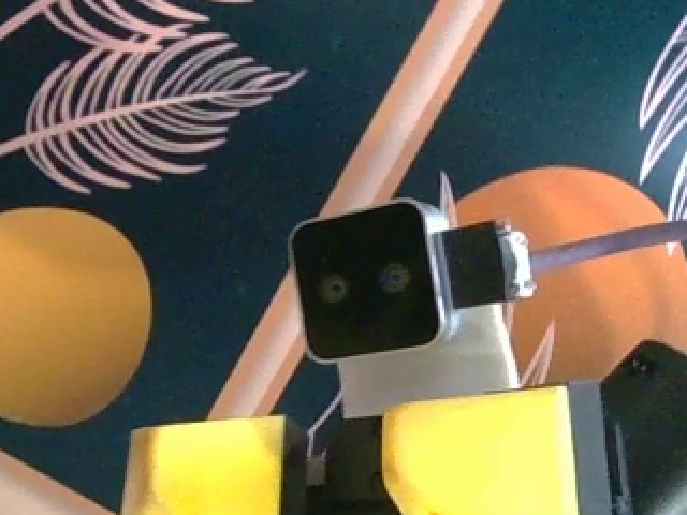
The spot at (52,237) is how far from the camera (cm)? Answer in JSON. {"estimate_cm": 65.5}
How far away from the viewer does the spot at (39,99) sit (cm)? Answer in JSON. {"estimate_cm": 65.2}
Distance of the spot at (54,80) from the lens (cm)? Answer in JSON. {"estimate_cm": 65.3}
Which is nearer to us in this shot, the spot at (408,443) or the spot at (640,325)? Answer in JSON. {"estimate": "spot at (408,443)"}
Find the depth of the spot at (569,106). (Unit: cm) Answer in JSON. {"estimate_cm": 67.7}
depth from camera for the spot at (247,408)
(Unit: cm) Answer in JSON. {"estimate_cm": 66.8}
